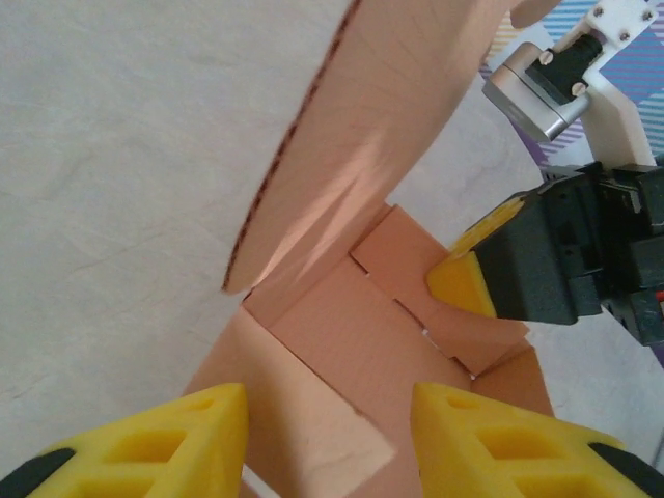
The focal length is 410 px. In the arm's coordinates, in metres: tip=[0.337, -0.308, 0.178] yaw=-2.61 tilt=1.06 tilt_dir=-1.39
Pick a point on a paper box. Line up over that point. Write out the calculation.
Paper box: pixel (330, 339)
Spot straight below the gripper: (173, 445)
Gap right in the image ≈ 0.042 m
Gap up in the image ≈ 0.039 m
Image right, in the arm's axes = (cos(yaw), sin(yaw)) = (cos(-2.61), sin(-2.61)) = (-0.862, -0.507)
Image up, in the arm's axes = (-sin(yaw), cos(yaw)) = (0.507, -0.862)
Move = gap right × image right + gap up × image up = 0.042 × (-0.862, -0.507) + 0.039 × (0.507, -0.862) = (-0.016, -0.055) m
New position = tip + move = (0.337, -0.308) + (-0.016, -0.055) = (0.321, -0.363) m
Length of the move = √((-0.016)² + (-0.055)²) = 0.057 m
Lined up to begin with (within 0.02 m)? 0.057 ≥ 0.02, so no
